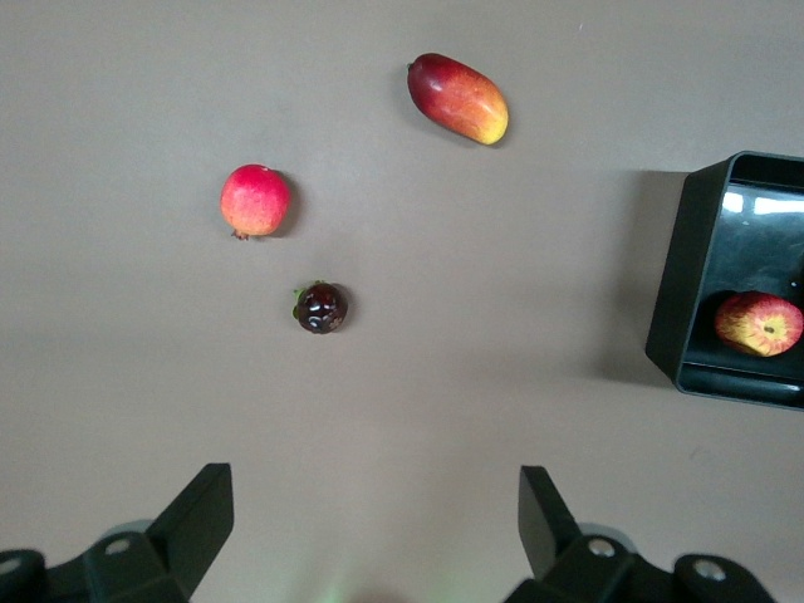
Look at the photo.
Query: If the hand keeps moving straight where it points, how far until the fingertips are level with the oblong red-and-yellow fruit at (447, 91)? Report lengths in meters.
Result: 0.36
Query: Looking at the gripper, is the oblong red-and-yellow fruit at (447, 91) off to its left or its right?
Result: right
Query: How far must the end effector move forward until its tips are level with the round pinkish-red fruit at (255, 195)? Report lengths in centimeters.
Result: 37
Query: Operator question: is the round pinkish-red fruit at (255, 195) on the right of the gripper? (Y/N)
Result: N
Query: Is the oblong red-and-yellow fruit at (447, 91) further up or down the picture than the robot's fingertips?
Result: up
